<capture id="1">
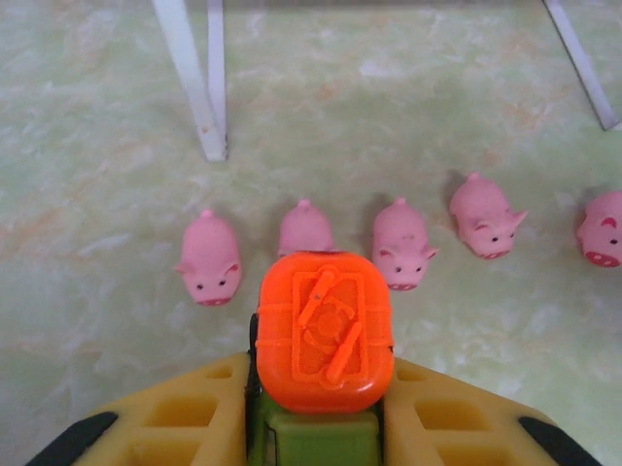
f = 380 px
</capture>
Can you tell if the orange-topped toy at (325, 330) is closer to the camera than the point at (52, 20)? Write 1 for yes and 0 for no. 1
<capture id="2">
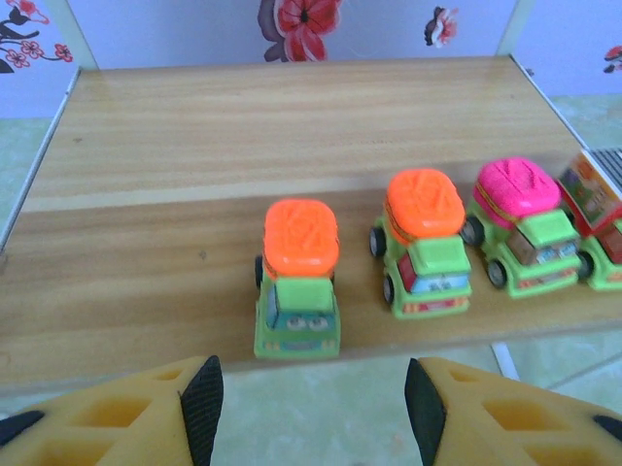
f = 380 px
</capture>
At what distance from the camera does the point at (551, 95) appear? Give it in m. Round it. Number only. 0.52
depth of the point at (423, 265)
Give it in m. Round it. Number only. 0.13
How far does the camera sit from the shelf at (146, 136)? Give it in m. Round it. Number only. 0.21
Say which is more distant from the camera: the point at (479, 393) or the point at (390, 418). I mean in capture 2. point at (390, 418)
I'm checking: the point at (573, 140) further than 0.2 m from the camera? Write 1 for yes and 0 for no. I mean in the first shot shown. 1
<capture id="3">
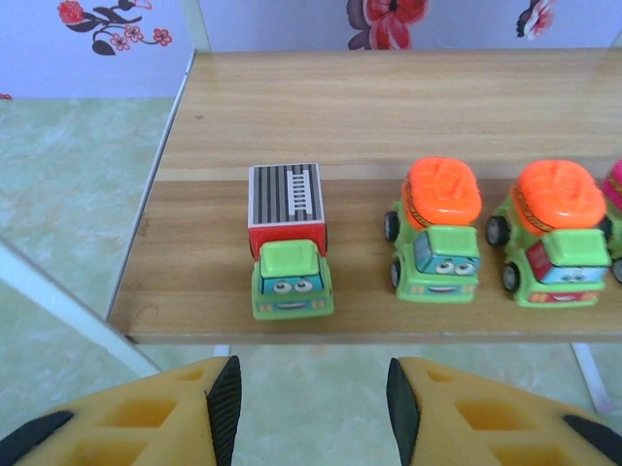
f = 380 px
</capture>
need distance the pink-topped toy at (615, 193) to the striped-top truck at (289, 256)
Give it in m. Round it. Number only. 0.13
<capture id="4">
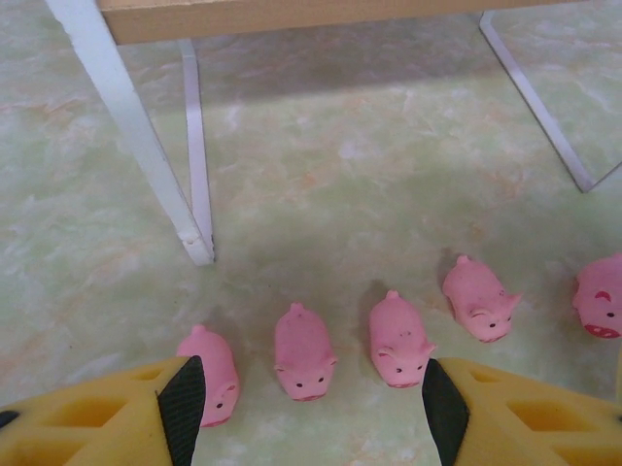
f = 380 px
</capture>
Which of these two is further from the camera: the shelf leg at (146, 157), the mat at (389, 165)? mat
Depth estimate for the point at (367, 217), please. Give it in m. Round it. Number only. 0.26
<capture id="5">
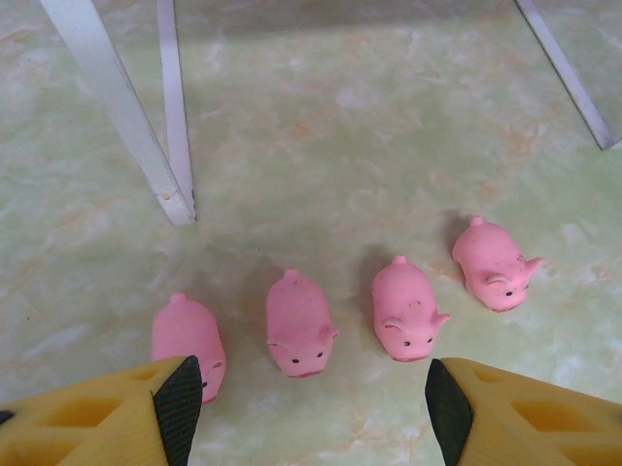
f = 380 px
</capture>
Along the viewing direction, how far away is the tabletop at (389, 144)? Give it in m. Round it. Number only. 0.24
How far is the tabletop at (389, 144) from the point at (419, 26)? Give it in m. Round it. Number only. 0.12
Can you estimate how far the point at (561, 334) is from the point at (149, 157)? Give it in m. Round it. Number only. 0.22
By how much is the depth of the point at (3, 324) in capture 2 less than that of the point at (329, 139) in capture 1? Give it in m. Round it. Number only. 0.12
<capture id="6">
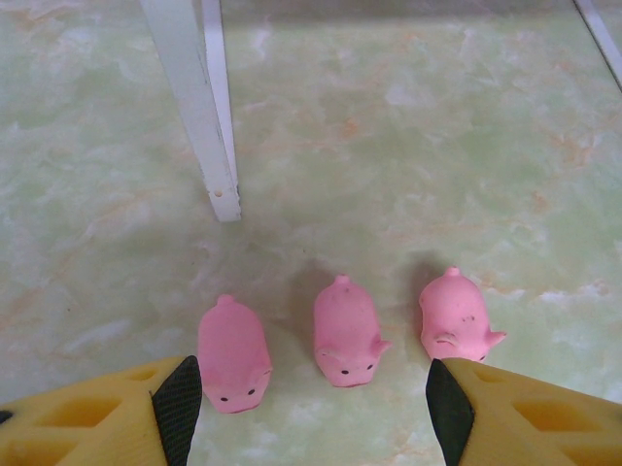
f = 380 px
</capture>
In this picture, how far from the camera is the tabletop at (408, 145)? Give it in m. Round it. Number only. 0.23
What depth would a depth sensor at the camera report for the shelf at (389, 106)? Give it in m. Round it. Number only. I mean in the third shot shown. 0.22
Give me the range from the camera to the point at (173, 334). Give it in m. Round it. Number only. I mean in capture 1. 0.20
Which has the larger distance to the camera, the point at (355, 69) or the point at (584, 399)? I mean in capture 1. point at (355, 69)
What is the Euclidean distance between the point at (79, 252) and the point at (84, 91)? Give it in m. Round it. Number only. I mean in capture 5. 0.11
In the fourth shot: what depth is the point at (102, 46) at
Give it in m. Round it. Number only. 0.11
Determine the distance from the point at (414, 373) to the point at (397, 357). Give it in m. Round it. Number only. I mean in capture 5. 0.02
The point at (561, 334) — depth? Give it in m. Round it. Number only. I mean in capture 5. 0.21
